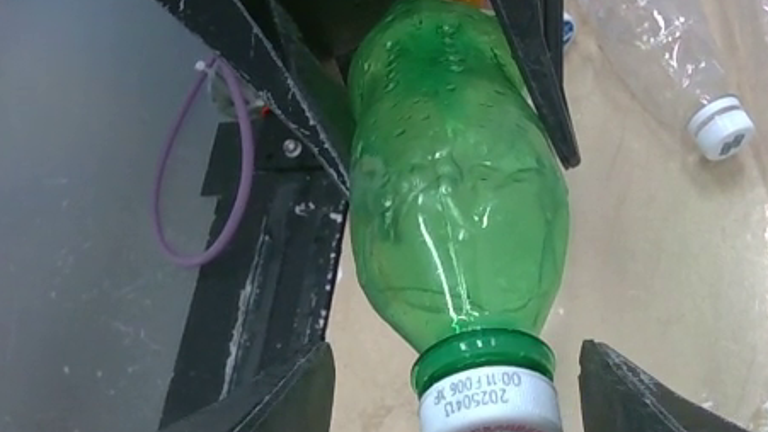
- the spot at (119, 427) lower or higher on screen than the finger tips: lower
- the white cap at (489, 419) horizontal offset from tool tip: 0.3 inches right
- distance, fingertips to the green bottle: 1.5 inches
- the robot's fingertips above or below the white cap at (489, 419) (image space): above
